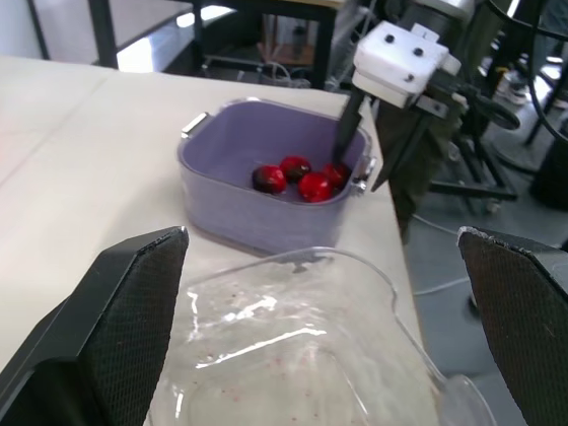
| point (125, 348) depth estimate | 7 centimeters |
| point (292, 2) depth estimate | 107 centimeters |
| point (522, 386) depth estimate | 7 centimeters |
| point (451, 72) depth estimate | 26 centimeters |
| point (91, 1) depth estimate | 108 centimeters |
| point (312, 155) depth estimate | 43 centimeters |
